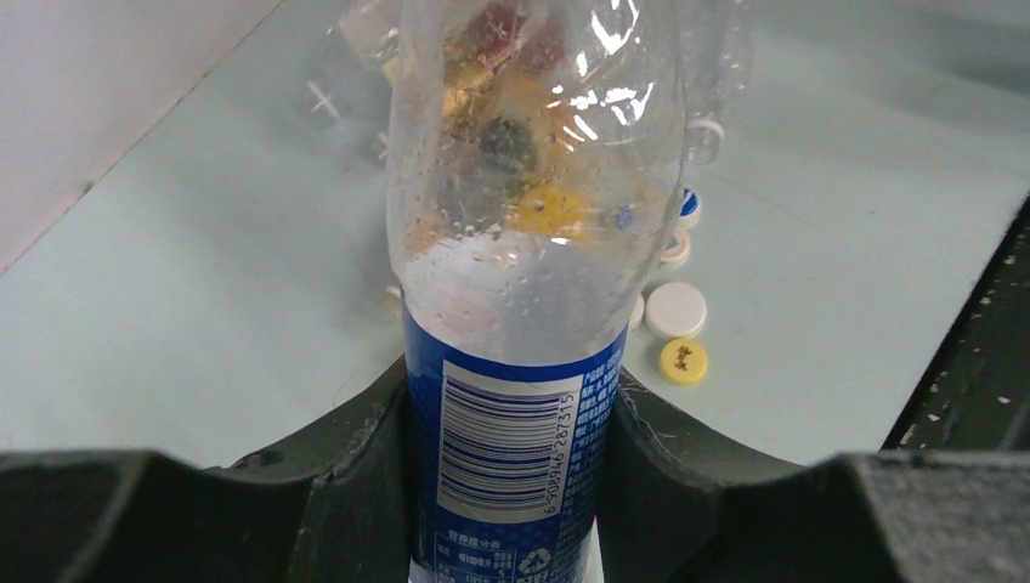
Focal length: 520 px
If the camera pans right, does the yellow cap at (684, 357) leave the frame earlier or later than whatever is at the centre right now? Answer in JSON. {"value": "later"}
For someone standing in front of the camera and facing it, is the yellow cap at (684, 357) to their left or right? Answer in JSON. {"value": "left"}
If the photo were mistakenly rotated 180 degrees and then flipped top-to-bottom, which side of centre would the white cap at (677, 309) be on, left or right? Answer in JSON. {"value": "left"}
